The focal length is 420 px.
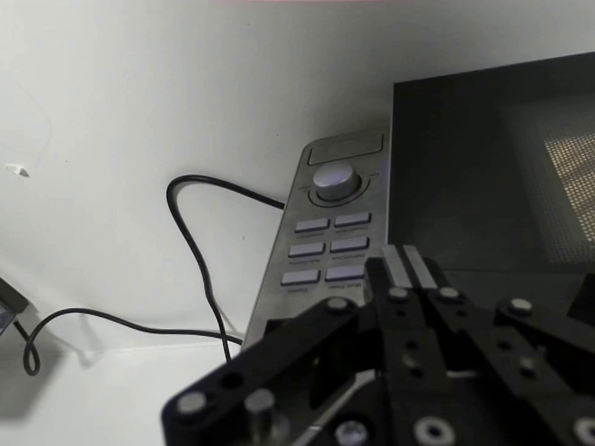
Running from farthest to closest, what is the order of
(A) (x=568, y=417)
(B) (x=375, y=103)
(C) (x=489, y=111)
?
(B) (x=375, y=103) → (C) (x=489, y=111) → (A) (x=568, y=417)

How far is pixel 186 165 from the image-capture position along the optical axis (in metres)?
0.422

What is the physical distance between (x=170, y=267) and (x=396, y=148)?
368 millimetres

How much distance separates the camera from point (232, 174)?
1.375 feet

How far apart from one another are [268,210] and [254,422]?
1.190 feet

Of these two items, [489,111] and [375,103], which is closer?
[489,111]

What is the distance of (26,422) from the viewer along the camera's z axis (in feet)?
2.250

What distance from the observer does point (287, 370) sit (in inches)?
3.72

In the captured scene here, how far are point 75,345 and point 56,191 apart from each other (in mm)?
369

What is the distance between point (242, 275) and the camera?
1.725 feet

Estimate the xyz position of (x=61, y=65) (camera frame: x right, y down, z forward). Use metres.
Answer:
(-0.202, -0.135, 0.372)

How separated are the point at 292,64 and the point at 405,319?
271mm

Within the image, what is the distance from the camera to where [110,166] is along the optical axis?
1.447 feet

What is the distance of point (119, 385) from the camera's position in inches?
26.47

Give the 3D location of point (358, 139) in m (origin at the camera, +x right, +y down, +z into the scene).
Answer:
(0.048, -0.066, 0.333)

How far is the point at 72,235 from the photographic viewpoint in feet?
1.746

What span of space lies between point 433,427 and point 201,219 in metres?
0.423

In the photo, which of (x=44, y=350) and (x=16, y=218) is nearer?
(x=16, y=218)

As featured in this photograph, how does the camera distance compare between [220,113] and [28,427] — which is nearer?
[220,113]

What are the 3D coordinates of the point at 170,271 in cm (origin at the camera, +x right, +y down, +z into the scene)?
(-16.1, 6.1, 54.6)

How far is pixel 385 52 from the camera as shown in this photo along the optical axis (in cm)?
31.3

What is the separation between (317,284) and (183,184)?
25.4 centimetres

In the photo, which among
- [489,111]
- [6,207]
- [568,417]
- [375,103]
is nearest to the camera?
[568,417]
